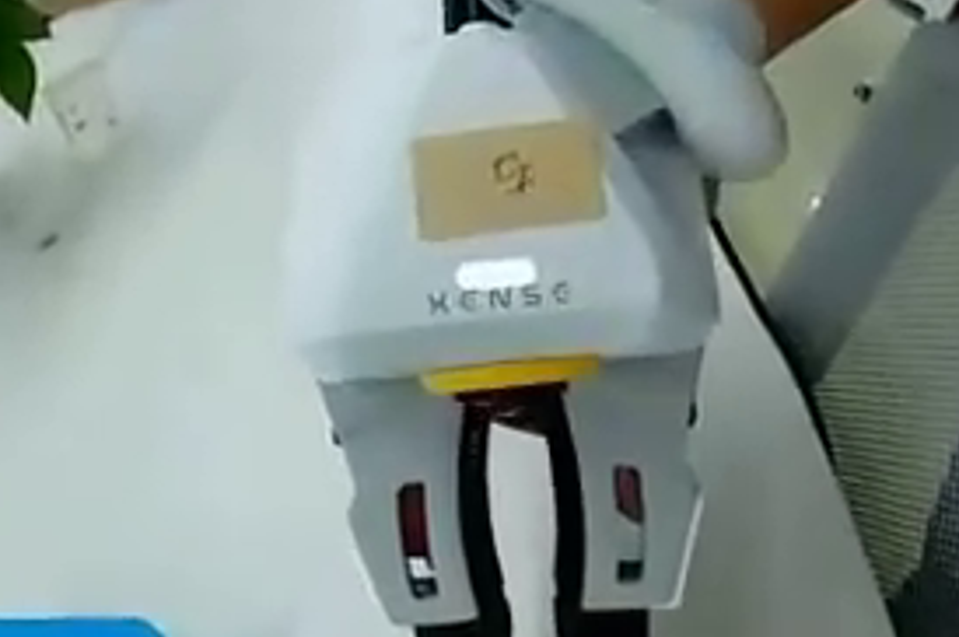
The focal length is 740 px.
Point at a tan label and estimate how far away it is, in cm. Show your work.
Pixel: (509, 176)
Opposite edges: (413, 192), (600, 167)
Size in the image = √((600 - 413)² + (192 - 167)²) = 189 px
True size ≈ 2.5 cm
Distance from the camera = focal length · true size / size in the image = 740 · 2.5 / 189 = 9.8 cm
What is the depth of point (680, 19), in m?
0.093
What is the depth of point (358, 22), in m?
0.747
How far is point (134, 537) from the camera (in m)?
0.288
